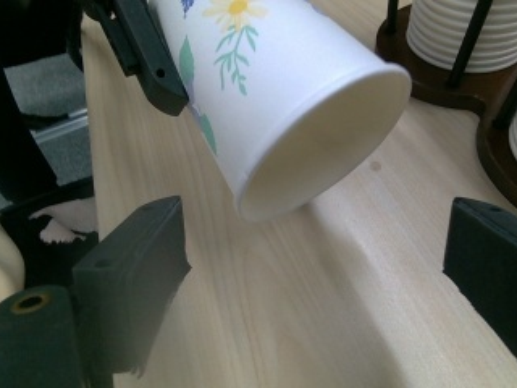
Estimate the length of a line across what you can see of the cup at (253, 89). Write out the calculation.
Actual span ≈ 5.4 cm
Edge pixels: (195, 117), (356, 42)
Span in the image = √((356 − 195)² + (117 − 42)²) = 178 px
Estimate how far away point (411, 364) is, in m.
0.135
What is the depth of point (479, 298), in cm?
8.5
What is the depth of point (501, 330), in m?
0.078
